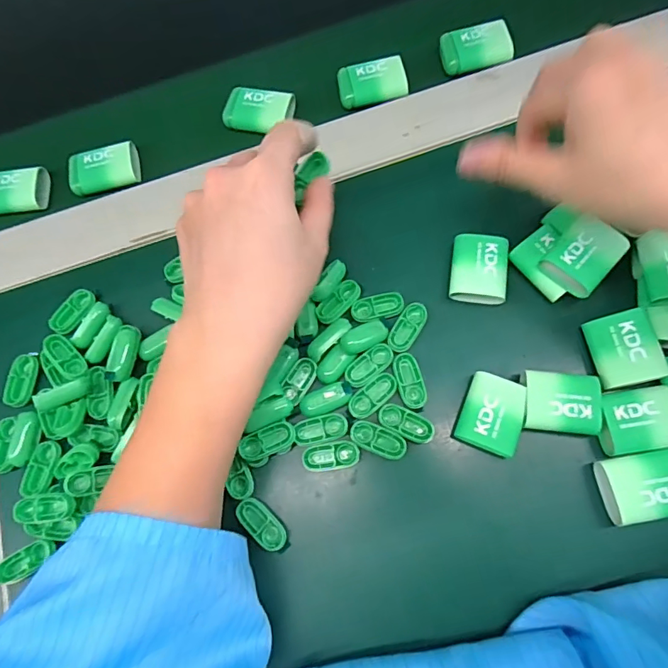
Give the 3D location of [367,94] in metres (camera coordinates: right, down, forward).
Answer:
(0.026, -0.182, 0.349)

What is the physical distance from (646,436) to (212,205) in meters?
0.265

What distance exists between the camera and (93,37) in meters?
1.096

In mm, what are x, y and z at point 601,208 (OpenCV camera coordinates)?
(131, -62, 226)

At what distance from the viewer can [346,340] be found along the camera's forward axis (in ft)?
0.934

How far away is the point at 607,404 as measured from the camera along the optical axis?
10.42 inches

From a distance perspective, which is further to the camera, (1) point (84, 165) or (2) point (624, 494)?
(1) point (84, 165)

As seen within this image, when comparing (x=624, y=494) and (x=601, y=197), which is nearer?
(x=601, y=197)

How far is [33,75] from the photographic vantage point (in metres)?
1.057

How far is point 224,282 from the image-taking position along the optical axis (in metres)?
0.216

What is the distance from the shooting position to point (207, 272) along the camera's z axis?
0.719 ft

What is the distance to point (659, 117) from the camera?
7.88 inches

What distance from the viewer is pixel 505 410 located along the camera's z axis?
26.8 centimetres

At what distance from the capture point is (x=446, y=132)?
330 millimetres

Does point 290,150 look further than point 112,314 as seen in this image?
No

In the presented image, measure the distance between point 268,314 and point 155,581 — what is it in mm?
125

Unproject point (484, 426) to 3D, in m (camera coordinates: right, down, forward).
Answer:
(0.087, 0.053, 0.266)

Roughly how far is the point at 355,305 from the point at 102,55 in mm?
1206

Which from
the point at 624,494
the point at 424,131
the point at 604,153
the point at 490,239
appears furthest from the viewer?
the point at 424,131

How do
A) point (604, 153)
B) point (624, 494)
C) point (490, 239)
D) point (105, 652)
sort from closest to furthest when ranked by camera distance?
point (105, 652) < point (604, 153) < point (624, 494) < point (490, 239)

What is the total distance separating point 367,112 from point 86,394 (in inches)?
11.00

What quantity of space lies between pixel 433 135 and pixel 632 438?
0.236m

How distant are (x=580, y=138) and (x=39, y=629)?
31.9cm
